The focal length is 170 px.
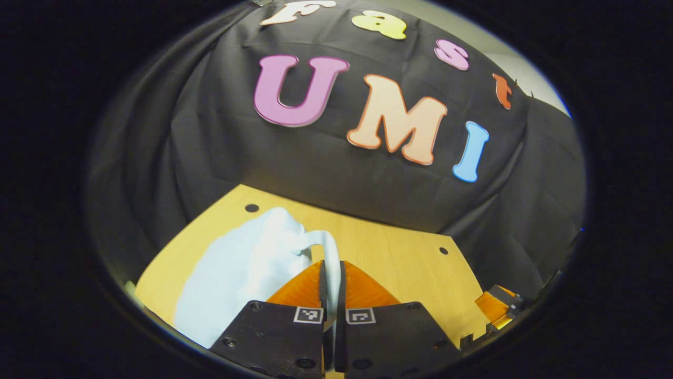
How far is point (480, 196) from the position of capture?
1.933 feet

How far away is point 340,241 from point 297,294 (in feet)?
1.555

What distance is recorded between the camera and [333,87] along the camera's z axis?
415 mm

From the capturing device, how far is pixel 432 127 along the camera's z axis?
18.54 inches

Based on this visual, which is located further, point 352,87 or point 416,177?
point 416,177

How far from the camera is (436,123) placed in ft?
1.518

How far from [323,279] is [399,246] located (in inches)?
22.29

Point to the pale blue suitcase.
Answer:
(247, 268)

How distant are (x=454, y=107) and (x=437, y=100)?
8.5 centimetres

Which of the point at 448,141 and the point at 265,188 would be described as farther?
the point at 265,188

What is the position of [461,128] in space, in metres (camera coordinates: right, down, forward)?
(0.475, -0.281, 0.463)

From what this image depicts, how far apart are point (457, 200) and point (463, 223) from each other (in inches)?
5.54

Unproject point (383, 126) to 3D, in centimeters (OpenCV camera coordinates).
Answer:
(14.9, -24.1, 47.9)

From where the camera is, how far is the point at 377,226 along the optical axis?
0.675m

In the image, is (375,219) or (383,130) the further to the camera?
(375,219)

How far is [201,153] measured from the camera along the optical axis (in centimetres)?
54.0

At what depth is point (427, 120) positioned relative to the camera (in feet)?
1.507

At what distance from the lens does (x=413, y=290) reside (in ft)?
1.275
